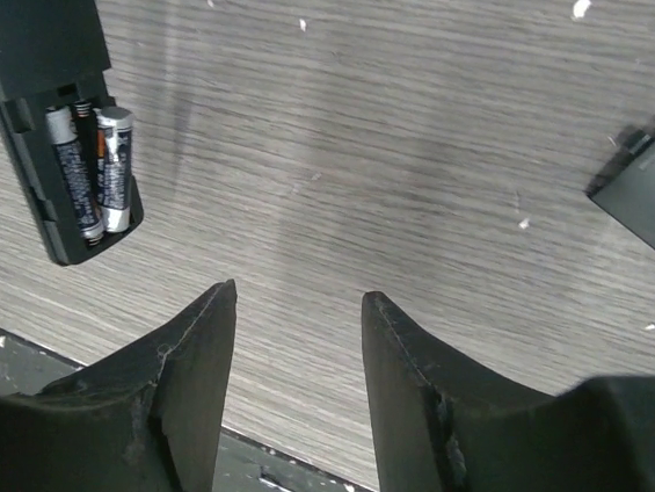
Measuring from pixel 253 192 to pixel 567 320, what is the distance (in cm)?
11.6

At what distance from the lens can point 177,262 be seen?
0.207 metres

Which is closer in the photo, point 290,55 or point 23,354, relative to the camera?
point 290,55

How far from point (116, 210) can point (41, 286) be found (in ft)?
0.355

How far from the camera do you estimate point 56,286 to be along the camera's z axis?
234 mm

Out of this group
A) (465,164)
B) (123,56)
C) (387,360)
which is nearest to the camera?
(387,360)

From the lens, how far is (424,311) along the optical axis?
179mm

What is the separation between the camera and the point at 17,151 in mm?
135

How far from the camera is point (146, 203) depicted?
0.202 meters

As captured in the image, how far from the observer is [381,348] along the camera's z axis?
0.109 metres

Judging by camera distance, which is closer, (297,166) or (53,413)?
(53,413)

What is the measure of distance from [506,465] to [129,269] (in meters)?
0.195

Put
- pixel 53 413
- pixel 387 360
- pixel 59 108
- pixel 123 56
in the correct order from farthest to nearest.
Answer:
pixel 123 56 → pixel 59 108 → pixel 387 360 → pixel 53 413

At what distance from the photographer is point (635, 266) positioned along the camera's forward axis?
15.4cm

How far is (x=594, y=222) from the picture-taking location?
0.153 m

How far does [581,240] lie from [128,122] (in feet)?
0.473

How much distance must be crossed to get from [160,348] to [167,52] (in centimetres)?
12.7

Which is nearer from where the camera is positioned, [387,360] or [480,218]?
[387,360]

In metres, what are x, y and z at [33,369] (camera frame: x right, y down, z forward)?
(-0.155, 0.065, 0.256)

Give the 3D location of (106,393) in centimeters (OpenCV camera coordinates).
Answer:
(-3.1, 2.1, 6.8)

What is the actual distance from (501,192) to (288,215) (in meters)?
0.074

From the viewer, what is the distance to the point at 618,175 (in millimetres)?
142

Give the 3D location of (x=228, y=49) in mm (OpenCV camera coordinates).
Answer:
(-34, -68, 171)
